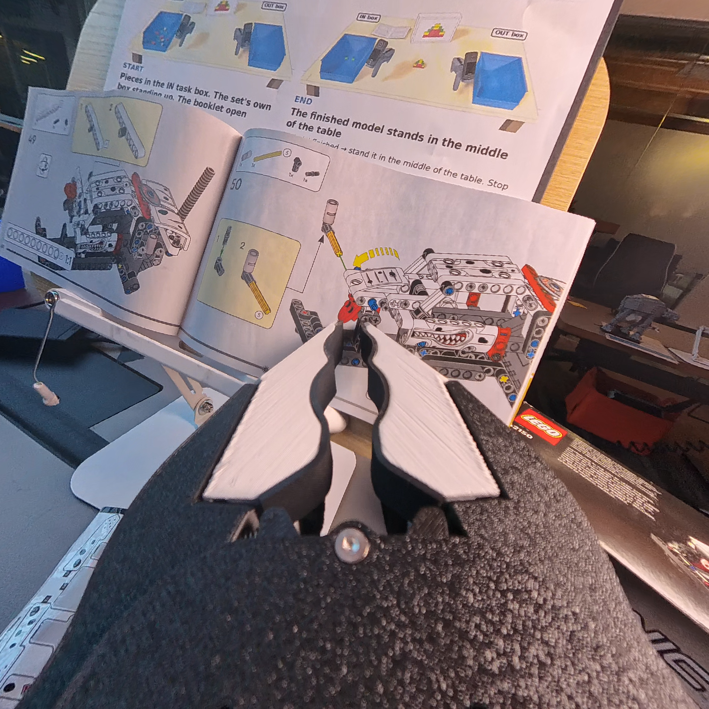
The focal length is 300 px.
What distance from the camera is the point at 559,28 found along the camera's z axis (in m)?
0.137

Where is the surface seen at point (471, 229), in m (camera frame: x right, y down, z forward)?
(0.056, -0.059, 0.142)

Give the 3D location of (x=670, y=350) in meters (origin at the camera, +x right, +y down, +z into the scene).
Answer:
(1.241, -0.014, 1.170)

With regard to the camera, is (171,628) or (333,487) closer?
(171,628)

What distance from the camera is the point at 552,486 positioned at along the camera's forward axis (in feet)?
0.215

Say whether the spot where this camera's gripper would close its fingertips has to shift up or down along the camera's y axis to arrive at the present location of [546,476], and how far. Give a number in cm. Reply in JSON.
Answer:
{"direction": "down", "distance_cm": 4.2}

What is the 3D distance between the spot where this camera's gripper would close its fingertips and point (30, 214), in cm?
25.9

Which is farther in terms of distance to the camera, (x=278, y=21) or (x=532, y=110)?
(x=278, y=21)

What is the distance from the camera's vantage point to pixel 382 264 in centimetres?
15.0

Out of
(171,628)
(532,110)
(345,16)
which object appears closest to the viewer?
(171,628)

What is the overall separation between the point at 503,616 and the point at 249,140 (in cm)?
21.2

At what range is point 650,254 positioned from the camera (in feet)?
7.068

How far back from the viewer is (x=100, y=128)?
186 mm

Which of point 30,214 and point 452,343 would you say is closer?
point 452,343

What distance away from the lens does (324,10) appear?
16.5cm

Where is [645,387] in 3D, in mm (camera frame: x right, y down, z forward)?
(1666, 187, 1704)

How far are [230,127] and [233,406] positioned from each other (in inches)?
6.71

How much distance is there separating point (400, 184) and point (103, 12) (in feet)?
0.837

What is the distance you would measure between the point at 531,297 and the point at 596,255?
10.126 ft

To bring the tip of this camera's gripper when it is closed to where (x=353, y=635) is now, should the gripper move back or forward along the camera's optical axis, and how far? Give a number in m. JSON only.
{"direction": "back", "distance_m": 0.111}

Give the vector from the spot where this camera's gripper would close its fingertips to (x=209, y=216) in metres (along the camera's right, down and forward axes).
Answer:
(-0.086, -0.067, 0.023)

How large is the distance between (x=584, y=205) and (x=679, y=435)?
209.7 cm

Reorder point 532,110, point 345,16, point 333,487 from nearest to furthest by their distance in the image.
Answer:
point 532,110
point 345,16
point 333,487

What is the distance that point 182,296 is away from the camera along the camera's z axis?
0.590 ft

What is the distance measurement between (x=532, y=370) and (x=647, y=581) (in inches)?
4.36

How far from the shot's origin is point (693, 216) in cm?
252.4

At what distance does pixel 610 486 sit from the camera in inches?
7.29
